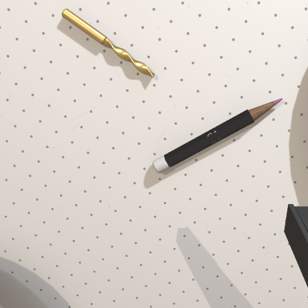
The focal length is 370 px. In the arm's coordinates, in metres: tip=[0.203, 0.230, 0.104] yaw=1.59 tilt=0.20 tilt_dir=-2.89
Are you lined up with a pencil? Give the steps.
Pencil: pixel (211, 136)
Spot straight below the gripper: (160, 134)
Error right in the image ≈ 0.034 m
Error up in the image ≈ -0.001 m
Image right, in the arm's axes = (cos(yaw), sin(yaw)) = (cos(1.59), sin(1.59)) = (-0.019, 1.000)
Image up, in the arm's axes = (-sin(yaw), cos(yaw)) = (-1.000, -0.019)
Move = error right · image right + error up · image up = 0.034 · (-0.019, 1.000) + (-0.001) · (-1.000, -0.019) = (0.000, 0.034) m
New position = tip + move = (0.203, 0.230) + (0.000, 0.034) = (0.203, 0.264) m
Length of the move = √(0.000² + 0.034²) = 0.034 m
Lined up (within 0.02 m)? 0.034 ≥ 0.02, so no
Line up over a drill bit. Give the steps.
Drill bit: pixel (104, 40)
Spot straight below the gripper: (160, 134)
Error right in the image ≈ -0.035 m
Error up in the image ≈ 0.061 m
Image right, in the arm's axes = (cos(yaw), sin(yaw)) = (cos(1.59), sin(1.59)) = (-0.019, 1.000)
Image up, in the arm's axes = (-sin(yaw), cos(yaw)) = (-1.000, -0.019)
Move = error right · image right + error up · image up = -0.035 · (-0.019, 1.000) + 0.061 · (-1.000, -0.019) = (-0.060, -0.036) m
New position = tip + move = (0.203, 0.230) + (-0.060, -0.036) = (0.143, 0.194) m
Length of the move = √((-0.060)² + (-0.036)²) = 0.070 m
Already lined up (within 0.02 m)? 0.070 ≥ 0.02, so no
